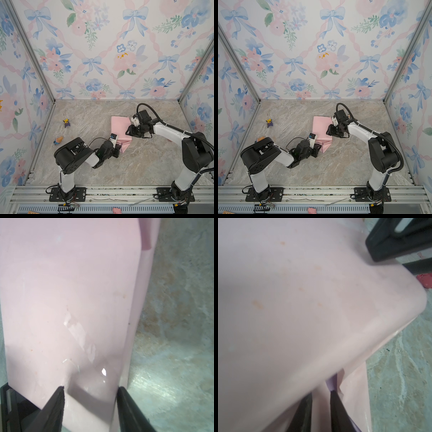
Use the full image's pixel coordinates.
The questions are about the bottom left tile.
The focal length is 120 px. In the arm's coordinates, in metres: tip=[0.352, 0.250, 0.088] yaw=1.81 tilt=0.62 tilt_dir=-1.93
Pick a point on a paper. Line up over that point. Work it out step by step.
Paper: pixel (67, 292)
Where the gripper would land: (91, 391)
Error right in the picture ≈ -0.012 m
Error up in the picture ≈ 0.073 m
Picture right, in the arm's axes = (cos(yaw), sin(yaw)) = (cos(1.81), sin(1.81)) = (-0.237, 0.972)
Picture up, in the arm's axes = (-sin(yaw), cos(yaw)) = (-0.972, -0.237)
Move = error right × picture right + error up × picture up = -0.012 × (-0.237, 0.972) + 0.073 × (-0.972, -0.237) = (-0.068, -0.029) m
Target = tip + move = (0.352, 0.250) + (-0.068, -0.029) = (0.284, 0.221) m
Distance to move = √((-0.068)² + (-0.029)²) = 0.074 m
Lined up already (within 0.02 m)? 0.074 ≥ 0.02, so no
